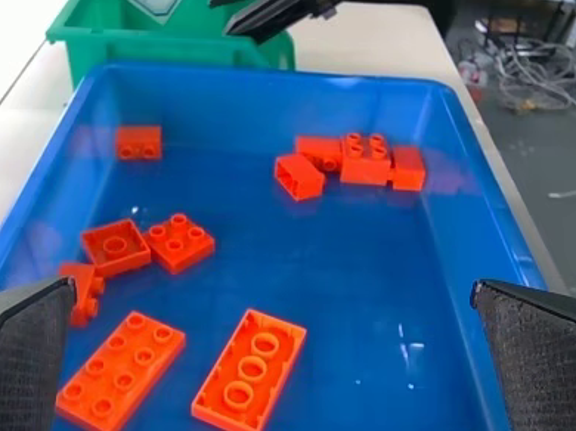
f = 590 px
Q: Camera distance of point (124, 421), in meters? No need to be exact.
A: approximately 0.23m
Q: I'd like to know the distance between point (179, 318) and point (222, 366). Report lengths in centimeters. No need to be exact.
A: approximately 4cm
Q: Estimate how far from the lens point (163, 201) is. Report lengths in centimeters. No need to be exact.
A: approximately 35cm
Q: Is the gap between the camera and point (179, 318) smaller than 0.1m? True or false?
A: false
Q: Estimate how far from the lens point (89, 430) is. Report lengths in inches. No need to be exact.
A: approximately 9in
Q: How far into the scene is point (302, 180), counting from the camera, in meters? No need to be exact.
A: approximately 0.35m
